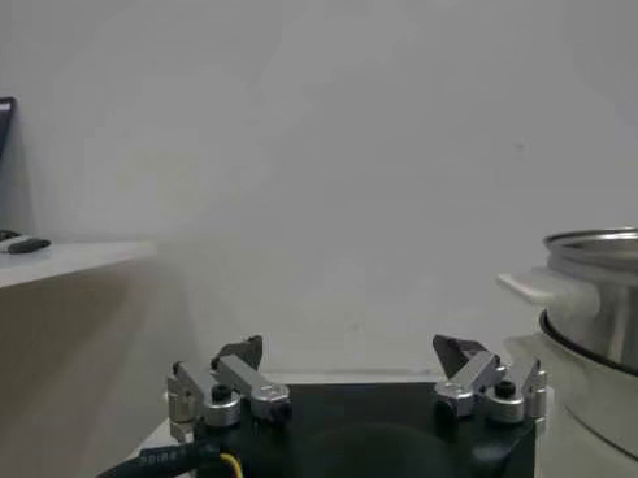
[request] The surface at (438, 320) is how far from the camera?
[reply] Approx. 62.9 cm.
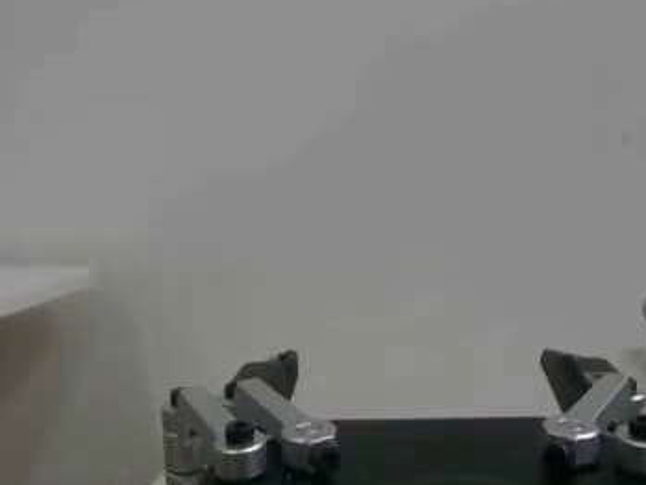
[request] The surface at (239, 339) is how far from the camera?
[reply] Approx. 66.7 cm.
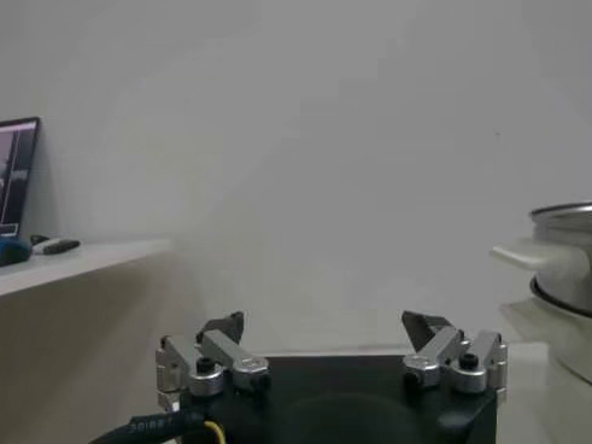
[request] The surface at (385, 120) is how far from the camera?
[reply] Approx. 62.4 cm.
